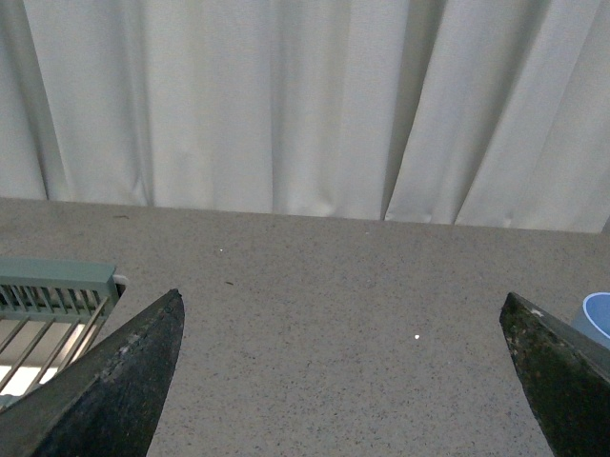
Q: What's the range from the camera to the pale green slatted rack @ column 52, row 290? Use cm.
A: 50.1 centimetres.
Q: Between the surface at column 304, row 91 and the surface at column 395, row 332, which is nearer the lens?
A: The surface at column 395, row 332.
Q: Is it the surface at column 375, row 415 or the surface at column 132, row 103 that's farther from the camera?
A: The surface at column 132, row 103.
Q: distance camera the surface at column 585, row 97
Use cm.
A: 55.3 centimetres.
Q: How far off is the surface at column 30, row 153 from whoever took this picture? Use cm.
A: 61.7 centimetres.
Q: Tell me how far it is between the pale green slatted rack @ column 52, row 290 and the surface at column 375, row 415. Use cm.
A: 43.6 centimetres.
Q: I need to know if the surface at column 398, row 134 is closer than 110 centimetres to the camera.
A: Yes.
